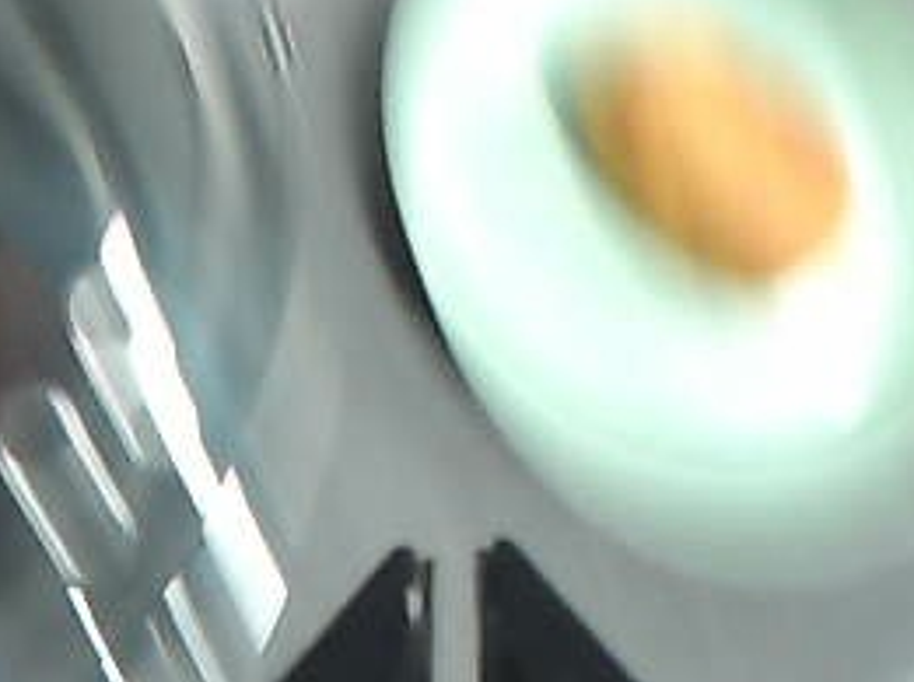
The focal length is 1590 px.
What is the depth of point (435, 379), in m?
0.456
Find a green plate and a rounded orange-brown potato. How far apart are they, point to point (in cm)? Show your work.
Green plate: at (754, 435), depth ≈ 47.7 cm
Rounded orange-brown potato: at (716, 148), depth ≈ 45.6 cm
Gap across the image ≈ 8.7 cm
Depth gap = 47.7 - 45.6 = 2.1 cm
Total distance = √(gap across the image² + depth gap²) = √(8.7² + 2.1²) = 8.9 cm
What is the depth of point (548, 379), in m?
0.460
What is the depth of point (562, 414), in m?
0.457
